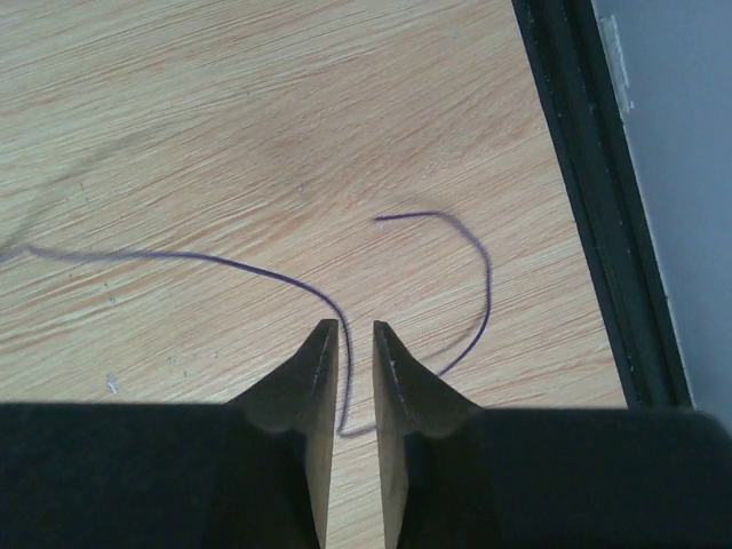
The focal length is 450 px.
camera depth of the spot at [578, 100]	23.8 cm
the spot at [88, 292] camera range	19.6 cm
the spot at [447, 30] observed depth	19.5 cm
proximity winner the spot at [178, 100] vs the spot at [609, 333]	the spot at [178, 100]
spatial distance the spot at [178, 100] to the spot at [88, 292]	9.2 cm
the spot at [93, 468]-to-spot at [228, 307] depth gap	17.5 cm
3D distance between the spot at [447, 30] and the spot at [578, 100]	9.2 cm
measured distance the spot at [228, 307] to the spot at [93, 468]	18.0 cm
